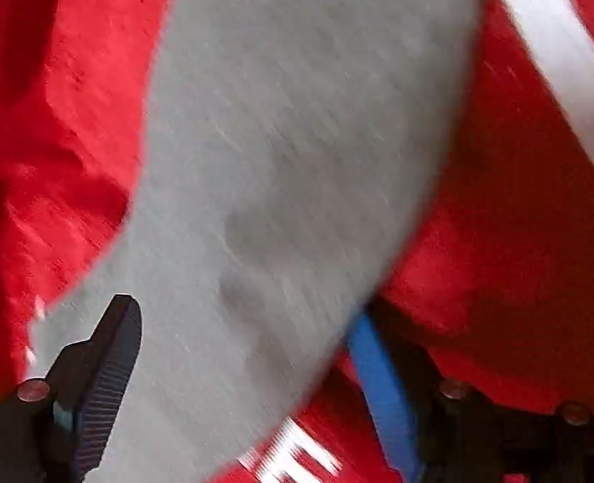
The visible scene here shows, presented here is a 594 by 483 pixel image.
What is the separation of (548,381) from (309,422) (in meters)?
0.088

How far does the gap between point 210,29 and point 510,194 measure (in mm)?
118

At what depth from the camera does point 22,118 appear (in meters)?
0.292

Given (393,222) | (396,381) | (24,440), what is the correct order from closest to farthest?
1. (24,440)
2. (396,381)
3. (393,222)

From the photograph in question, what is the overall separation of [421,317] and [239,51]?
10.6 centimetres

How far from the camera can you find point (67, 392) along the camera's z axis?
0.078 m

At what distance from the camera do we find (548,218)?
0.104 metres

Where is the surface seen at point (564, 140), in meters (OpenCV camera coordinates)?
(0.071, -0.024, 0.098)

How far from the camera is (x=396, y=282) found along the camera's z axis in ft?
0.434

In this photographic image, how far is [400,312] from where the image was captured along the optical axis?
0.133m

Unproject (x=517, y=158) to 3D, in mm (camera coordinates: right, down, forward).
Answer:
(60, -20, 107)

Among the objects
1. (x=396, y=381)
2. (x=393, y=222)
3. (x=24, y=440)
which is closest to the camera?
(x=24, y=440)

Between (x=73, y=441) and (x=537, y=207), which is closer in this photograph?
(x=73, y=441)

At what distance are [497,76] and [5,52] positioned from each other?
13.01 inches

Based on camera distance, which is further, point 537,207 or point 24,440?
point 537,207

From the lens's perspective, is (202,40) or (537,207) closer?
(537,207)

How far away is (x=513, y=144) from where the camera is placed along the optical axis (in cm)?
10.6

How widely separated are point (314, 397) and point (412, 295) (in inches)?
2.21

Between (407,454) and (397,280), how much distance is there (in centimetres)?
6.2

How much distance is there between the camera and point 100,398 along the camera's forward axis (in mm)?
87

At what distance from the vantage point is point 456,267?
12.1cm

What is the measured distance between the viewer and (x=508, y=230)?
0.111m

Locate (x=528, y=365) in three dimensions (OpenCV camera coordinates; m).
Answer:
(0.067, 0.037, 0.111)
